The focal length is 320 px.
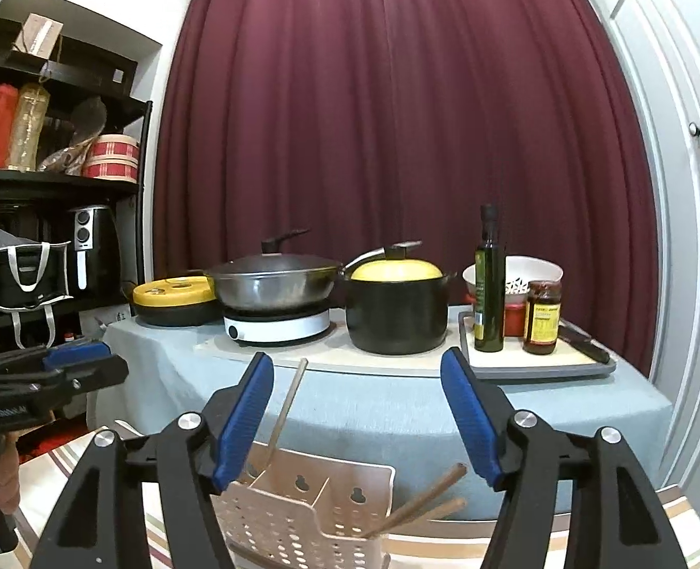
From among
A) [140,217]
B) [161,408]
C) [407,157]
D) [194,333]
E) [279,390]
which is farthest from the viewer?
[140,217]

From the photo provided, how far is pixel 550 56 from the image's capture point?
2.132ft

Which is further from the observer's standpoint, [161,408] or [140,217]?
[140,217]

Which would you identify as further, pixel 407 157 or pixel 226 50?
pixel 226 50

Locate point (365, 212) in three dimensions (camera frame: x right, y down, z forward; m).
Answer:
(0.050, -0.231, 1.000)

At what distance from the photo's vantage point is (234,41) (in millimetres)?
1007

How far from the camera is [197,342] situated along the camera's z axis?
0.676 m

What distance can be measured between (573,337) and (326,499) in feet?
1.851

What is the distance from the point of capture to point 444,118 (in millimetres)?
819

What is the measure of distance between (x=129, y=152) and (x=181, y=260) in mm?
477

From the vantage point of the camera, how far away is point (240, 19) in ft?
3.193

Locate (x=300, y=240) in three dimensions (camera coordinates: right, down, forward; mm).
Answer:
(-166, -148, 1057)

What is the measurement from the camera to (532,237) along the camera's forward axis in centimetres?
81.3

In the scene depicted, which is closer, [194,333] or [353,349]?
[353,349]

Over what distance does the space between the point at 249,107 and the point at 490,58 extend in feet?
2.804

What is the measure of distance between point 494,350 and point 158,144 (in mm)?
1386

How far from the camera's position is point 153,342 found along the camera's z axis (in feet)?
2.029

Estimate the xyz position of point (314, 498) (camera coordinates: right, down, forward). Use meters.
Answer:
(-0.036, 0.215, 0.265)

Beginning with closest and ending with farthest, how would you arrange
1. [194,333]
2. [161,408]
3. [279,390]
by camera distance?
[279,390]
[161,408]
[194,333]

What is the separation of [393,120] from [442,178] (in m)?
0.240

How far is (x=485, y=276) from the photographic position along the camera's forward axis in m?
0.520

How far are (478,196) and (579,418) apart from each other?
68.0 centimetres

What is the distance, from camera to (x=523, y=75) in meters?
0.703
